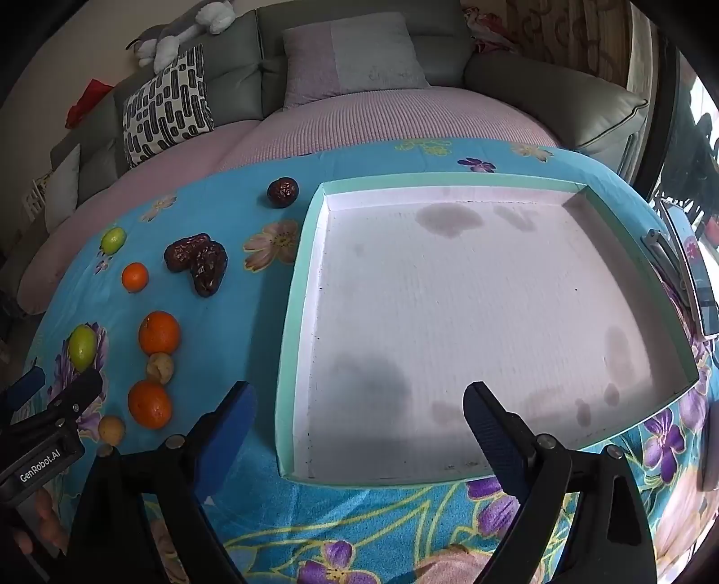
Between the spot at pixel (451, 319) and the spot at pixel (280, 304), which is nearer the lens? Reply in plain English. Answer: In this photo, of the spot at pixel (280, 304) and the spot at pixel (451, 319), the one closer to the camera is the spot at pixel (451, 319).
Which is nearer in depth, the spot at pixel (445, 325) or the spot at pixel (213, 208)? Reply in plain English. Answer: The nearer to the camera, of the spot at pixel (445, 325) and the spot at pixel (213, 208), is the spot at pixel (445, 325).
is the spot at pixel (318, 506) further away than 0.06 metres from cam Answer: Yes
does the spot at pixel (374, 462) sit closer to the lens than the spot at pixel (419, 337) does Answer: Yes
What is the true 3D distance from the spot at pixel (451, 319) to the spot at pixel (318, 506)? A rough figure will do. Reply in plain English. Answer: distance from the spot at pixel (451, 319) to the spot at pixel (318, 506) is roughly 0.13 metres
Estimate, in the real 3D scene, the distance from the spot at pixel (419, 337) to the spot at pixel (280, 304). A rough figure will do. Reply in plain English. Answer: Taking depth into account, the spot at pixel (419, 337) and the spot at pixel (280, 304) are 0.10 metres apart.
